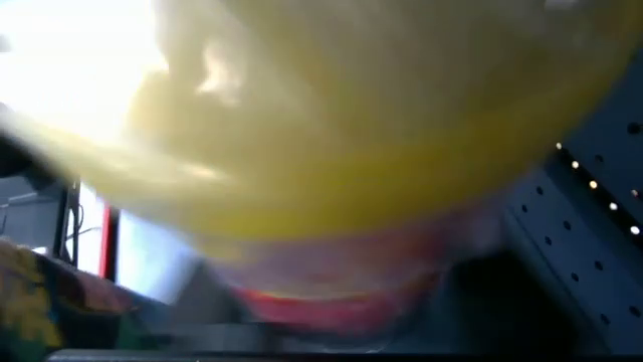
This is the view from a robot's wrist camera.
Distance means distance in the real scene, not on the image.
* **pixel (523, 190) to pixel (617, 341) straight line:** 98mm
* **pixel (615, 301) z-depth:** 180mm
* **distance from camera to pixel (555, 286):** 214mm
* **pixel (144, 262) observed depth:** 260mm
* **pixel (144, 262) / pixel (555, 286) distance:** 299mm
